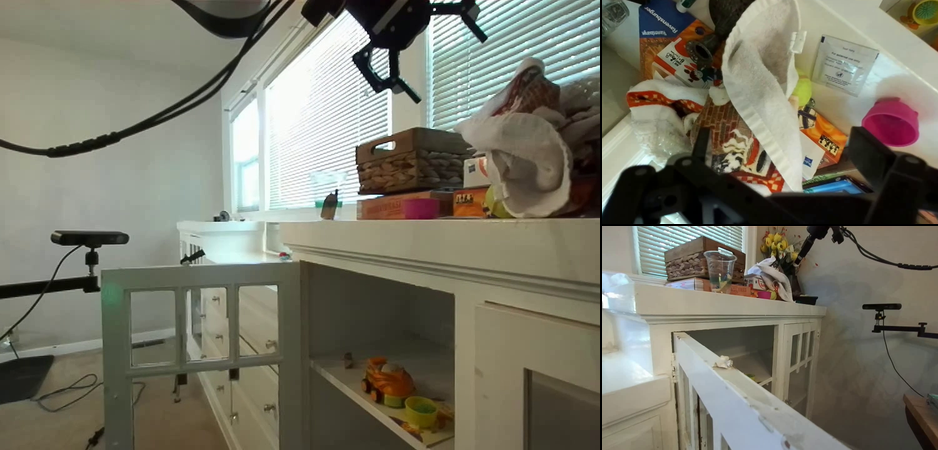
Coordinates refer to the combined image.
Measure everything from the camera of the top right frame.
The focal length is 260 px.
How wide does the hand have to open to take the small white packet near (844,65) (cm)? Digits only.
6.4
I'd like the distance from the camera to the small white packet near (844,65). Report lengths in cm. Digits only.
31.3
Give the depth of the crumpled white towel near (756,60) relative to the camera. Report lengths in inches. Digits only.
11.1
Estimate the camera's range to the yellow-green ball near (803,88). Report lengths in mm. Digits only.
326
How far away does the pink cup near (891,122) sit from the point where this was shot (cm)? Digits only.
31.9
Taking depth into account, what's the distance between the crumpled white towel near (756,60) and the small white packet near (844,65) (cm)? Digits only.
11.3
